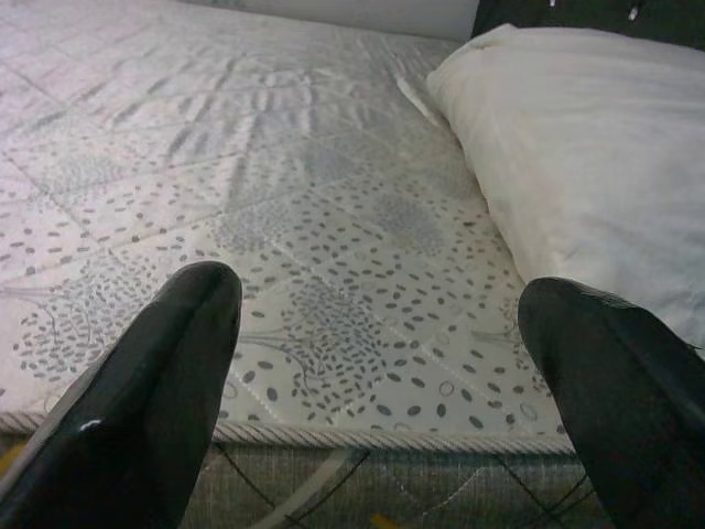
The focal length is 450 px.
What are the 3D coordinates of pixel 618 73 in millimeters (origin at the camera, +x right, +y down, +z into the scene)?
(216, -161, 378)

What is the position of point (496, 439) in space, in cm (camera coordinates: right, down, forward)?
(7.4, 9.6, 24.7)

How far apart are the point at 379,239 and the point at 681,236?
216mm

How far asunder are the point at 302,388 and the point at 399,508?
82mm

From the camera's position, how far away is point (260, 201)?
0.413 m

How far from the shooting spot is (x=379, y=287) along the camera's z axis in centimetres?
33.8

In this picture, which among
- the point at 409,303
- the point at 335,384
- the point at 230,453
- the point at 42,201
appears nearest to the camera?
the point at 230,453

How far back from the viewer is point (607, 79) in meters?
0.374

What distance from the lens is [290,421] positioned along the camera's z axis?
23.5cm

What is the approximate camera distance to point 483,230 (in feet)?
1.484

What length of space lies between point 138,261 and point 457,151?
0.448 metres

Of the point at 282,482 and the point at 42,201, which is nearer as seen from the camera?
the point at 282,482

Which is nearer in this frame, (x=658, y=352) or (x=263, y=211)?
(x=658, y=352)

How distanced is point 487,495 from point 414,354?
0.286 ft

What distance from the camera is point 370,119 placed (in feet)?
2.184

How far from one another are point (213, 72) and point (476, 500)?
2.381 feet

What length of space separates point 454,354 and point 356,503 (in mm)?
109

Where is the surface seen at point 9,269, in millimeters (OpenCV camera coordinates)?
(-233, 3, 293)

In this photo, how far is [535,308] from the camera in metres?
0.098

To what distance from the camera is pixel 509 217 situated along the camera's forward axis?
37.0cm

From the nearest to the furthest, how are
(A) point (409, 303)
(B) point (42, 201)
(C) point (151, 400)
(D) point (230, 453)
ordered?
(C) point (151, 400), (D) point (230, 453), (A) point (409, 303), (B) point (42, 201)

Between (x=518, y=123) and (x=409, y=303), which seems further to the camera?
(x=518, y=123)

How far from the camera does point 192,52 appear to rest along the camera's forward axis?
2.666 ft
